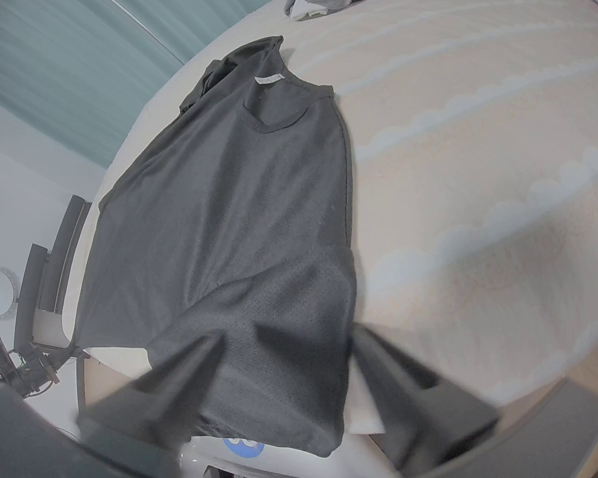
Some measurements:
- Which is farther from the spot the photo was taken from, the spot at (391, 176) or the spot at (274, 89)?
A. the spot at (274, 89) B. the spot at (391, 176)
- A
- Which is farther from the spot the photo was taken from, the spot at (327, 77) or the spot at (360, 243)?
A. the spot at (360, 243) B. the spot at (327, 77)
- B
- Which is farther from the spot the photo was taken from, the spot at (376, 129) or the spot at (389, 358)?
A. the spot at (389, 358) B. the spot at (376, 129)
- B
